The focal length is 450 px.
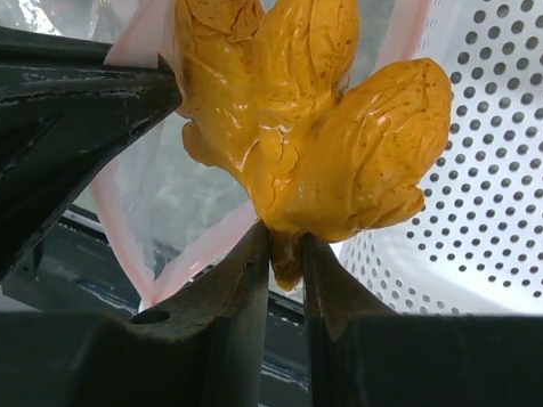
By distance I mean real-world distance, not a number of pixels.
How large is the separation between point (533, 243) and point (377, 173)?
0.239 meters

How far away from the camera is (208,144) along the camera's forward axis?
0.144 meters

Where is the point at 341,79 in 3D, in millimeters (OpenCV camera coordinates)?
(16, -29, 101)

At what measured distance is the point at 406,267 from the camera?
1.060 feet

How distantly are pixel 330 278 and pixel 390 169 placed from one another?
0.030 meters

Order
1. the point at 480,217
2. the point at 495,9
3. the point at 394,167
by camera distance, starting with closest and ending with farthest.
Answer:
1. the point at 394,167
2. the point at 495,9
3. the point at 480,217

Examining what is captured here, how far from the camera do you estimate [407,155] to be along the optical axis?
0.103 metres

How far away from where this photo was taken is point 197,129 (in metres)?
0.147

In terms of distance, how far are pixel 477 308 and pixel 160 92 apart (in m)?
0.287

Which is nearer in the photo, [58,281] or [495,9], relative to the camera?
[495,9]

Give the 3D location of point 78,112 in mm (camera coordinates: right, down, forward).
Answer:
(-45, -21, 106)

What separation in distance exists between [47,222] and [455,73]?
23.0 cm

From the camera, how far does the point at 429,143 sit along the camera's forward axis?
10.3cm

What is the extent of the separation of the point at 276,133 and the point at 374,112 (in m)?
0.028

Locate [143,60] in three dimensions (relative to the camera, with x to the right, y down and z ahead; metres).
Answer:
(-0.033, -0.037, 0.115)

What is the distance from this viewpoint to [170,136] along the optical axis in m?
0.350

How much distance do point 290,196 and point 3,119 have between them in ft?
0.221

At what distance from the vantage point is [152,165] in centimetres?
37.0

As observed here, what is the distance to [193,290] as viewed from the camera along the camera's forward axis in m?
0.092

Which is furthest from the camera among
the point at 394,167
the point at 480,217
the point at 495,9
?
the point at 480,217

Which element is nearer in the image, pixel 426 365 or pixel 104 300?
pixel 426 365

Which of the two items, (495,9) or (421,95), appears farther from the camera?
(495,9)

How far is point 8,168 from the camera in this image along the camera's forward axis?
105mm
